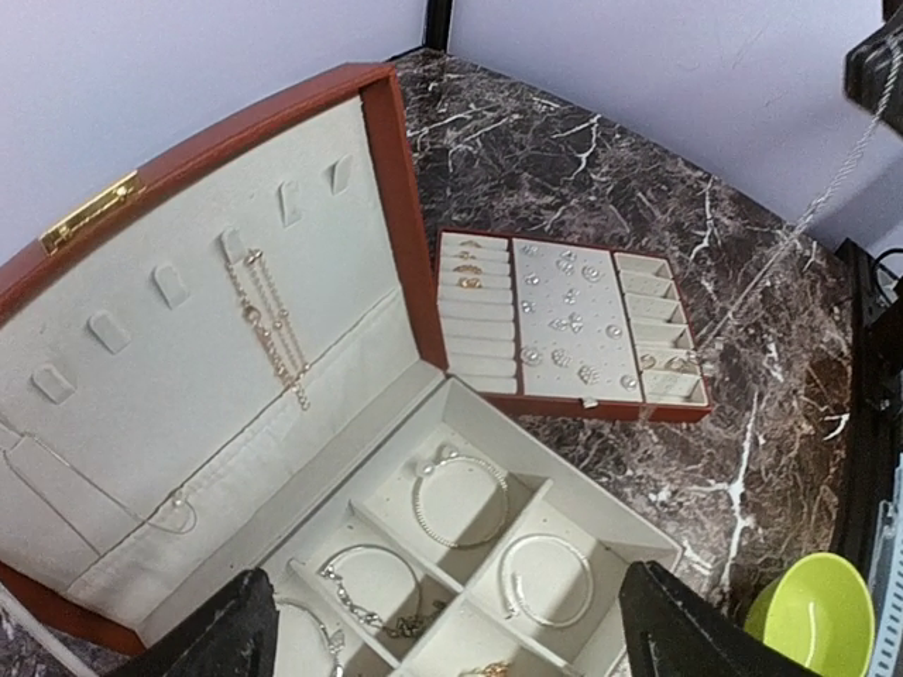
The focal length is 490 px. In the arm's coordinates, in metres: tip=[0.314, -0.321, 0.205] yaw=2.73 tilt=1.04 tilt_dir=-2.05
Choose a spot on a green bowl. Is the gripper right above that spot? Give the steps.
Green bowl: pixel (813, 614)
Spot straight below the gripper: (414, 625)
Error right in the picture ≈ 0.285 m
Error up in the picture ≈ -0.036 m (as if seen from straight overhead; perspective puts the point's pixel above the landing spot)
Picture right, in the arm's axes = (cos(yaw), sin(yaw)) = (cos(2.73), sin(2.73)) = (-0.916, 0.400)
Picture up, in the arm's axes = (-sin(yaw), cos(yaw)) = (-0.400, -0.916)
Move = error right × picture right + error up × picture up = 0.285 × (-0.916, 0.400) + (-0.036) × (-0.400, -0.916) = (-0.247, 0.147) m
Goal = tip + move = (0.314, -0.321) + (-0.247, 0.147) = (0.067, -0.174) m
Length of the move = √((-0.247)² + 0.147²) = 0.287 m
Lined up (within 0.02 m)? 0.287 ≥ 0.02, so no
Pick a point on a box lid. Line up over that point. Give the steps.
Box lid: pixel (148, 416)
Spot straight below the gripper: (414, 625)
Error right in the picture ≈ -0.105 m
Error up in the picture ≈ 0.058 m
Picture right, in the arm's axes = (cos(yaw), sin(yaw)) = (cos(2.73), sin(2.73)) = (-0.916, 0.400)
Picture up, in the arm's axes = (-sin(yaw), cos(yaw)) = (-0.400, -0.916)
Move = error right × picture right + error up × picture up = -0.105 × (-0.916, 0.400) + 0.058 × (-0.400, -0.916) = (0.073, -0.095) m
Goal = tip + move = (0.314, -0.321) + (0.073, -0.095) = (0.387, -0.416) m
Length of the move = √(0.073² + (-0.095)²) = 0.120 m
Already lined up (within 0.02 m)? 0.120 ≥ 0.02, so no
